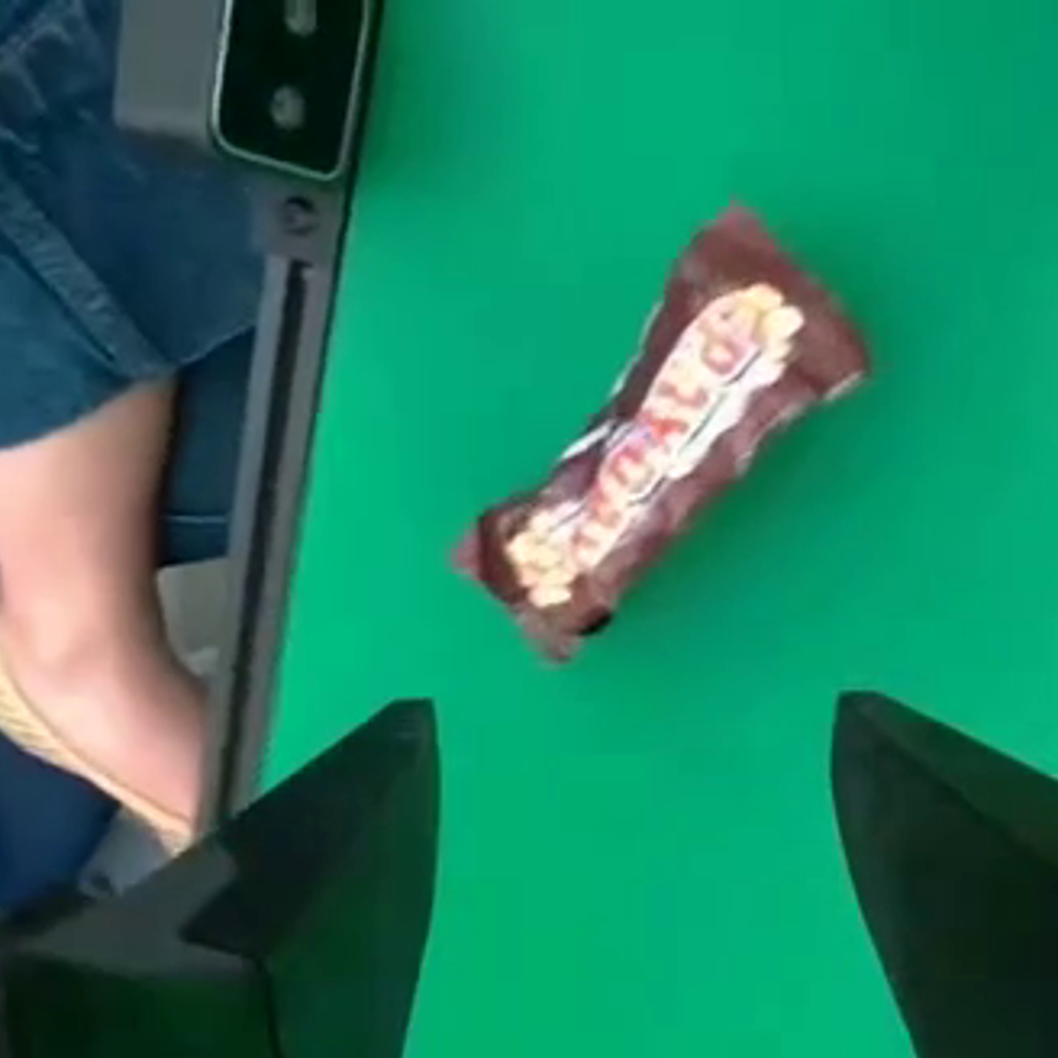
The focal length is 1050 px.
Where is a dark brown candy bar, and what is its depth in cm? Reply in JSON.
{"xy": [669, 420], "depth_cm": 20.3}
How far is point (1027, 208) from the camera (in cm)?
19.5
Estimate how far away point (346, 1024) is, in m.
0.076
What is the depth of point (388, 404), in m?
0.252
